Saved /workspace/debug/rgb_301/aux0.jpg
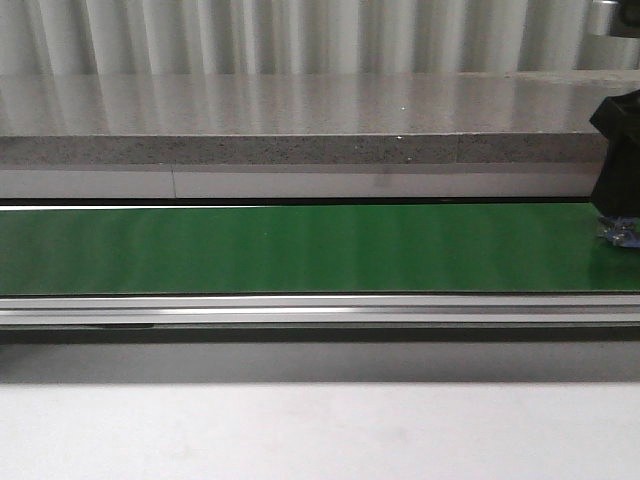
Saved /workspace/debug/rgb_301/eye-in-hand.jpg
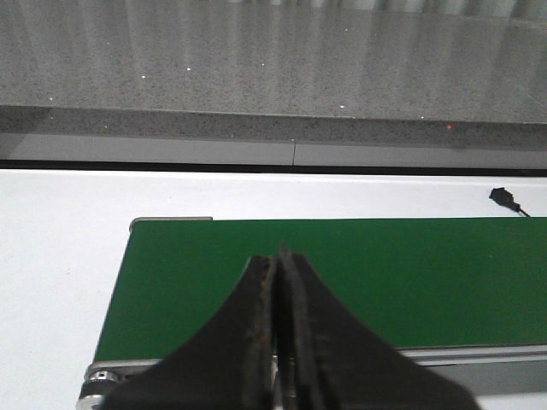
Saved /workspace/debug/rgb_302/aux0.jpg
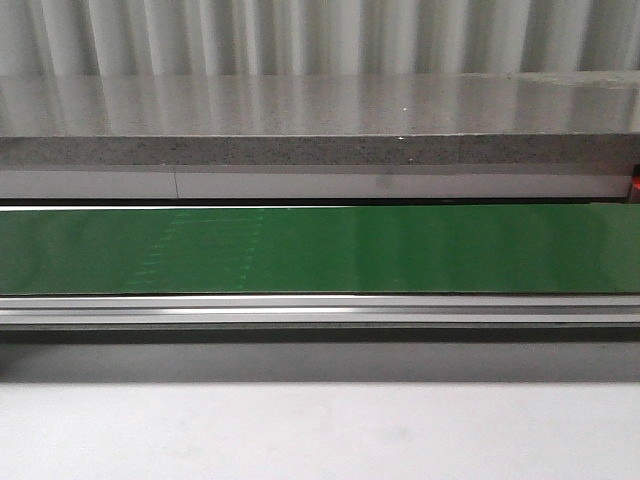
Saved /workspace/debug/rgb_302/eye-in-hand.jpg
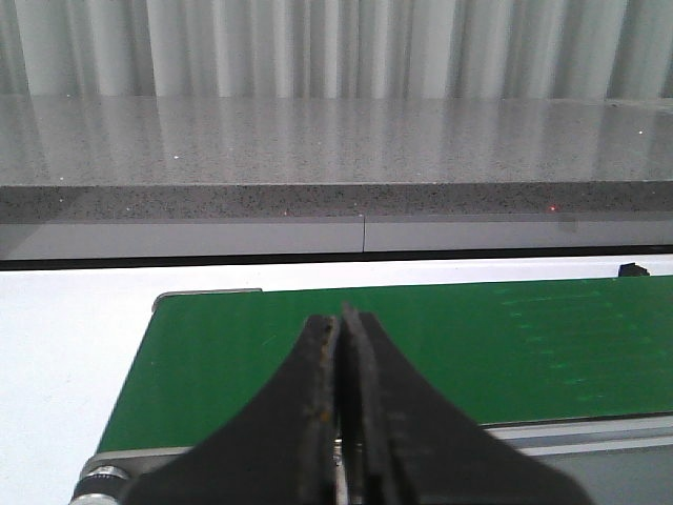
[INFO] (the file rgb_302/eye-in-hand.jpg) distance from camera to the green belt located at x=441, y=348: 33 cm.
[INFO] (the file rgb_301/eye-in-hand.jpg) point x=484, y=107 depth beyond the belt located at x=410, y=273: 24 cm.
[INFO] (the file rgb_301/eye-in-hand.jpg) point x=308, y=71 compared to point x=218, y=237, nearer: Point x=218, y=237.
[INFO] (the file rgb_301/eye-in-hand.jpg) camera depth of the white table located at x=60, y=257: 46 cm.
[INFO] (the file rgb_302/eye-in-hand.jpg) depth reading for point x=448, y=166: 63 cm.
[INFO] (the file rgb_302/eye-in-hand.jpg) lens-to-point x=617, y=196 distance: 59 cm.
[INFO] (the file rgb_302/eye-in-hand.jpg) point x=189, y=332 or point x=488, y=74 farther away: Point x=488, y=74.
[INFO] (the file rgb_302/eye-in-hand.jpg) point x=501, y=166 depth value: 63 cm.
